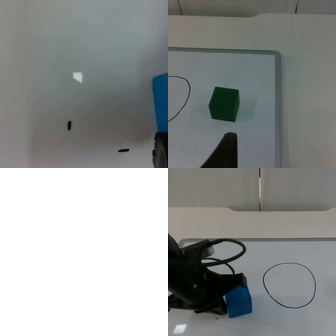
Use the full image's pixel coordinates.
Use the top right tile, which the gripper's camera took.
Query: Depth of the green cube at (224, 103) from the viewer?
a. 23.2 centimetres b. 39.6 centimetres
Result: b
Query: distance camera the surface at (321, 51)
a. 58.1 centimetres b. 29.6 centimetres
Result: a
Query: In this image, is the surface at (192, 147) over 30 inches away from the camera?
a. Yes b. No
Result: b
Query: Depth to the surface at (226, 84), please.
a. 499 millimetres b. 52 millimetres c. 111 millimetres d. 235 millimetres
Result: a
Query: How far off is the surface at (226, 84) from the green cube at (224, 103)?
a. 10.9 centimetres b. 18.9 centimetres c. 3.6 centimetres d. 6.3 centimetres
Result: a
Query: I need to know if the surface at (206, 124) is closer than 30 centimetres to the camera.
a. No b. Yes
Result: a
